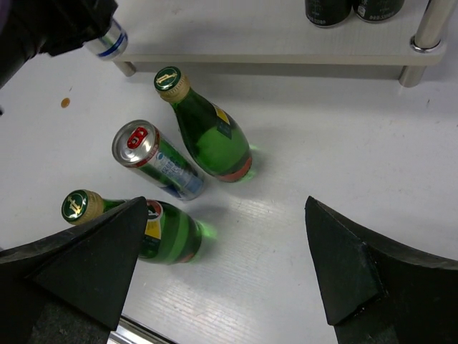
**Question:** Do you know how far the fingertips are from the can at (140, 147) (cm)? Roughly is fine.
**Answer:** It's 16 cm.

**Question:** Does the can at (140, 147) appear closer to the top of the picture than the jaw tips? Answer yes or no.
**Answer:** Yes.

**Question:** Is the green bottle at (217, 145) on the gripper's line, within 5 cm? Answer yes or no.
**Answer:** no

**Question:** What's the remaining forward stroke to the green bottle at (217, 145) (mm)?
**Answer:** Approximately 126 mm.

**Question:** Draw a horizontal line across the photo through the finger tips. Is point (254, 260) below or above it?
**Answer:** Point (254, 260) appears below the finger tips in the photo.

